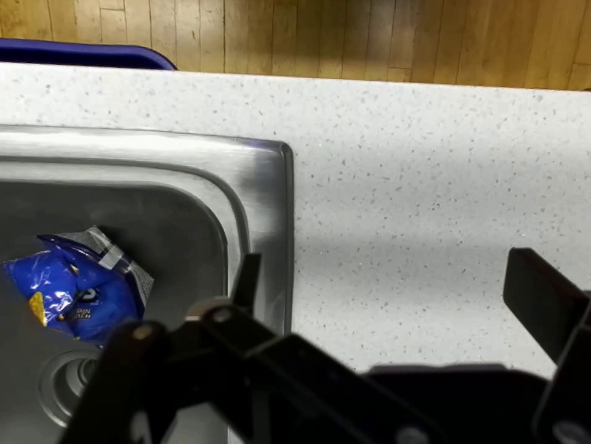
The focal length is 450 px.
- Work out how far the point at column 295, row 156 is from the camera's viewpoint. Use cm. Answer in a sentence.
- Measured from the camera, the point at column 295, row 156 is 31.5 cm away.
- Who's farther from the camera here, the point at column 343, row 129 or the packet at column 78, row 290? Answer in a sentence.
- Measured from the camera, the farther of the point at column 343, row 129 and the packet at column 78, row 290 is the packet at column 78, row 290.
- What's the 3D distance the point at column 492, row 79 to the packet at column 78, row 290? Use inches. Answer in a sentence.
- A straight line from the point at column 492, row 79 to the packet at column 78, row 290 would be 44.5 in long.
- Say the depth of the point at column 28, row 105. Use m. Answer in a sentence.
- Relative to the camera, the point at column 28, row 105 sits at a depth of 0.301 m.
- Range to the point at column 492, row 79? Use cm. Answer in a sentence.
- The point at column 492, row 79 is at a depth of 117.1 cm.
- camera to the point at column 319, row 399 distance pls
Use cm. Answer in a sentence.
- The camera sees the point at column 319, row 399 at a depth of 7.9 cm.
